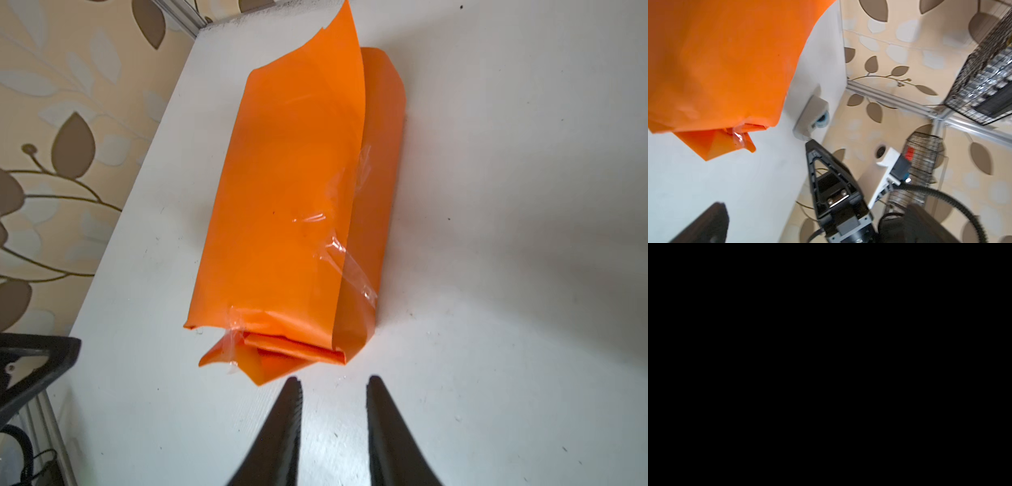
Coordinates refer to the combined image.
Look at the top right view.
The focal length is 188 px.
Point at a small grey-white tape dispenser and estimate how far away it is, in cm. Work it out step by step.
Pixel: (812, 114)
Edges: (802, 140), (824, 100)
Apparent size = √((824 - 802)² + (140 - 100)²) = 46 px
Physical size ≈ 11.6 cm
Depth = focal length × physical size / apparent size = 188 × 11.6 / 46 = 47.4 cm
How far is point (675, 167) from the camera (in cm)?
22.1
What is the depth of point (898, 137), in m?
0.80
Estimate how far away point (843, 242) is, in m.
0.28
